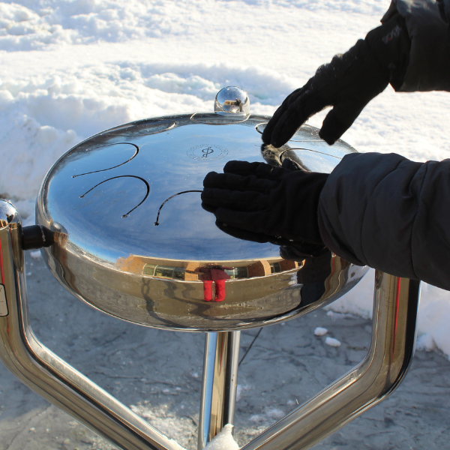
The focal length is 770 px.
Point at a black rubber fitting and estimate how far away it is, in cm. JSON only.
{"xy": [36, 237], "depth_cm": 113.9}
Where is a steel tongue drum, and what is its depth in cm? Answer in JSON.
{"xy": [171, 231], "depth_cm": 105.2}
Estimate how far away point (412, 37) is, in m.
1.191
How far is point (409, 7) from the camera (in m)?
1.203
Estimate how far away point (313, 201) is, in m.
1.017
